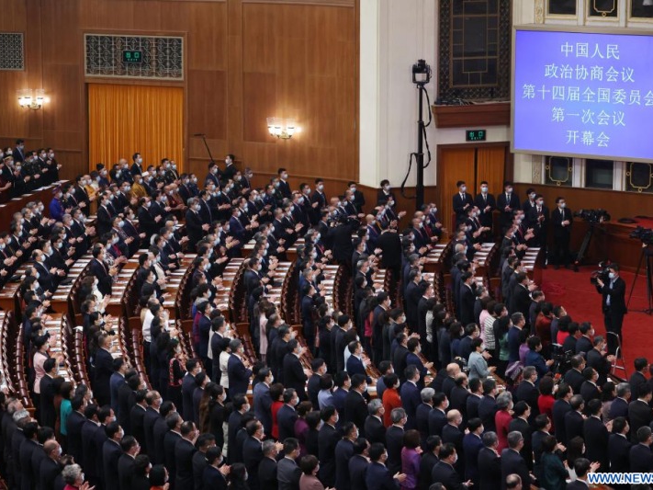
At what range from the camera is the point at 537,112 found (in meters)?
24.1

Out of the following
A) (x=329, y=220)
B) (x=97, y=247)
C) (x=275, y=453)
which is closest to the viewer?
(x=275, y=453)

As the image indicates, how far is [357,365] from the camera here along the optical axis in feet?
46.1

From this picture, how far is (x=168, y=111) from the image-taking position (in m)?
27.9

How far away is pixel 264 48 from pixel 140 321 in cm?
1081

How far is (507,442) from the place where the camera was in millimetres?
12141

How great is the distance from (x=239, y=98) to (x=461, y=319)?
34.5 ft

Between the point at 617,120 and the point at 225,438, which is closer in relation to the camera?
the point at 225,438

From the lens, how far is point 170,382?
1444cm

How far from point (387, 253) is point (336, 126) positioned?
543 centimetres

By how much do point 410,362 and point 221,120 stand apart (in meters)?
13.9

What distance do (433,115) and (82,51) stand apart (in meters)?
8.71

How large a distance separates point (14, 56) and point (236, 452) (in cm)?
1928

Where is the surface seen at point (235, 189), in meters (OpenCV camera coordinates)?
(-1.77, -1.07, 24.47)

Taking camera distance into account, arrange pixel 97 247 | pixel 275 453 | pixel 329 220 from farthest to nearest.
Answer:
pixel 329 220 → pixel 97 247 → pixel 275 453

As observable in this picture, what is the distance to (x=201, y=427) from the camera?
42.8ft

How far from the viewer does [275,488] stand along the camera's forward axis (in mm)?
11351

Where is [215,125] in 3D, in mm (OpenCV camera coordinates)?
(-2398, -2576, 27171)

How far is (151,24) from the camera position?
90.2 ft

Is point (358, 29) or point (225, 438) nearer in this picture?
point (225, 438)

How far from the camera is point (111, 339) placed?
49.4 feet

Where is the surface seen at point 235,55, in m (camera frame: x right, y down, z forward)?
(-1.92, -4.00, 26.66)

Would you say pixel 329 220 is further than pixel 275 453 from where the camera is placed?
Yes
